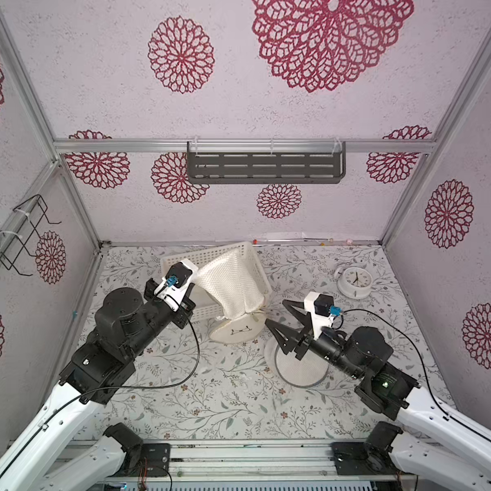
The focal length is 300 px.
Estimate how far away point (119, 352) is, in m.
0.47
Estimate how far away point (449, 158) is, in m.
0.92
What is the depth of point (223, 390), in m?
0.87
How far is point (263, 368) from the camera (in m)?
0.90
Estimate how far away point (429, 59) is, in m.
0.79
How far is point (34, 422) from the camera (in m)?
0.42
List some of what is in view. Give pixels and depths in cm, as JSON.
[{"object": "aluminium base rail", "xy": [370, 460], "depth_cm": 67.0}, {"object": "white round alarm clock", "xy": [355, 282], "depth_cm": 106.1}]
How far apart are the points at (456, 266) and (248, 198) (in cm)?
69.5
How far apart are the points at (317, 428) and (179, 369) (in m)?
0.41
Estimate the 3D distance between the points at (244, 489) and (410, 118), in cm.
111.6
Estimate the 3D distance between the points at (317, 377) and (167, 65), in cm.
93.1
